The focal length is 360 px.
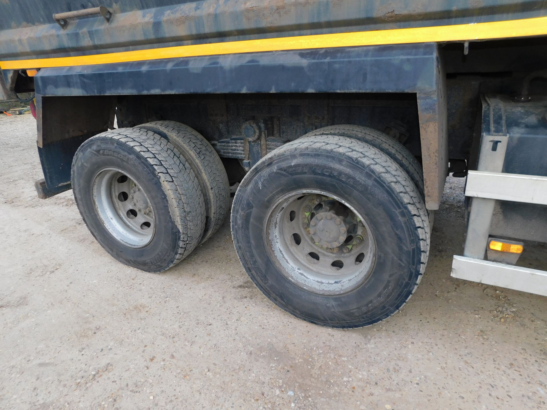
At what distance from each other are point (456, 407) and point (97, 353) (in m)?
2.15

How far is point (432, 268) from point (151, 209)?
2441 mm

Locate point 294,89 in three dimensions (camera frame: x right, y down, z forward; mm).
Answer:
(114, -618, 1938)

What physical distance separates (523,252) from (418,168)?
148cm

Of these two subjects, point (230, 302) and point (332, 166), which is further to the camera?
point (230, 302)

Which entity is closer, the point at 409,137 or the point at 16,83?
the point at 409,137

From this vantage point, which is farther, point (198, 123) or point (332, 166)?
point (198, 123)

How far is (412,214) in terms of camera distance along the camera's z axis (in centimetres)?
194

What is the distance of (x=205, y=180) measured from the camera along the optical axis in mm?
2902

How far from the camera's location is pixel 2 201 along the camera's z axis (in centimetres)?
489

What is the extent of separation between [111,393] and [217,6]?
229 centimetres

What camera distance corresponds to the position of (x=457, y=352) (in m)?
2.21

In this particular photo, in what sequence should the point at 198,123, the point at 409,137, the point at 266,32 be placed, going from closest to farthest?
1. the point at 266,32
2. the point at 409,137
3. the point at 198,123

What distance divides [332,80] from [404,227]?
865 mm

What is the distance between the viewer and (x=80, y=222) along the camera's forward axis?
4.19 m

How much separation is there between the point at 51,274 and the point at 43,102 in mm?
1493

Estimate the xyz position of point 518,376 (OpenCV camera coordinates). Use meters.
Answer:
(1.38, 0.97, 2.04)

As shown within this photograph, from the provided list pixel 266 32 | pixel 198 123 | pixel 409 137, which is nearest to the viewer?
pixel 266 32

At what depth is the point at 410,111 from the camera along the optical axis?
246 cm

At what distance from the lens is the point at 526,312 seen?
2496 mm

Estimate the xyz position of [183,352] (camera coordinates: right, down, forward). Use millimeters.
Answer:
(-577, 950, 2328)

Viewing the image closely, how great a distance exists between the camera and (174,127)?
9.68 feet

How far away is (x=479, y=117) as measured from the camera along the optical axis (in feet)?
7.52
